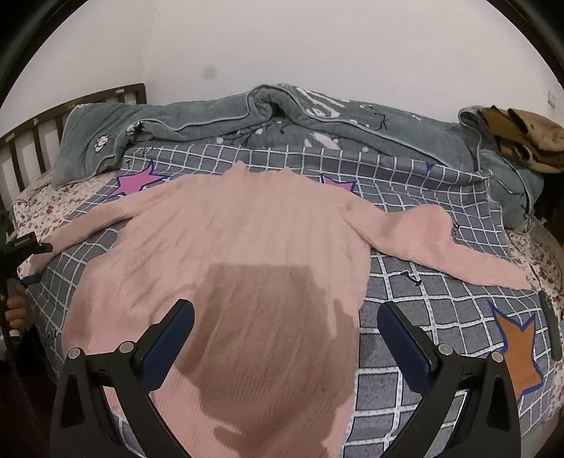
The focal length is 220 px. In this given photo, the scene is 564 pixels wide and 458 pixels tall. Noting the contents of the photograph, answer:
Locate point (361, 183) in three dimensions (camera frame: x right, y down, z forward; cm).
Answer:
(16.6, -12.6, 45.0)

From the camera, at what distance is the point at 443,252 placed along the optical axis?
236 millimetres

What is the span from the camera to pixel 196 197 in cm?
35.4

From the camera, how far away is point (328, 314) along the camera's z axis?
0.182 meters

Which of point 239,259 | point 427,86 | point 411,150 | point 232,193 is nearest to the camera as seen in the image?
point 239,259

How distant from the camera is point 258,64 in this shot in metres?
0.687

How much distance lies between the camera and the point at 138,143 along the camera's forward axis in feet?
1.680

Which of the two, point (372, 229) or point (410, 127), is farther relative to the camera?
point (410, 127)

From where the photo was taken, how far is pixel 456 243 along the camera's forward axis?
11.94 inches

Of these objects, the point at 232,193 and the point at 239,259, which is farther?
the point at 232,193

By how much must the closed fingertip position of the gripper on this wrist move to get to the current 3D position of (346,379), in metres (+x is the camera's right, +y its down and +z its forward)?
(0.044, 0.069, 0.006)

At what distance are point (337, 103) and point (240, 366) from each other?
68.2 cm

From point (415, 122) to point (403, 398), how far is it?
2.240 ft

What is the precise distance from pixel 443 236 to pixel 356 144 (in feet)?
1.069

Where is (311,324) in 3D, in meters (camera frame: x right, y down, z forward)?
(0.022, 0.073, 0.176)

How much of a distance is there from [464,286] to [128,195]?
23.57 inches

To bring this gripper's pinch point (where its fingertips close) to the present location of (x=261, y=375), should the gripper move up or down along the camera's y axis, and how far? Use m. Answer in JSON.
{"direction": "down", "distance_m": 0.069}

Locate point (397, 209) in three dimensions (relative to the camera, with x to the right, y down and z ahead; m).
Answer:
(0.212, -0.058, 0.372)

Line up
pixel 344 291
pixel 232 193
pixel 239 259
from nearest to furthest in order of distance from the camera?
pixel 344 291 < pixel 239 259 < pixel 232 193

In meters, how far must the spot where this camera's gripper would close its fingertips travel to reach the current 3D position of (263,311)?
0.068

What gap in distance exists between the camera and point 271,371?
147 mm

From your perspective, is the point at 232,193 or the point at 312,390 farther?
the point at 232,193

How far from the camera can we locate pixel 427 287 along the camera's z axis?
0.689 ft

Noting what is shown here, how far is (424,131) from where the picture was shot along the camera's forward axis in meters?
0.461

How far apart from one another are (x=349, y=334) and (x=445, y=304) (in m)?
0.128

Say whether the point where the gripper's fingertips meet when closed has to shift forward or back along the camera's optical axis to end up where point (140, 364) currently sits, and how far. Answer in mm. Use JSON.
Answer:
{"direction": "back", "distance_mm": 76}

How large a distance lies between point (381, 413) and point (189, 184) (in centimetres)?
46.1
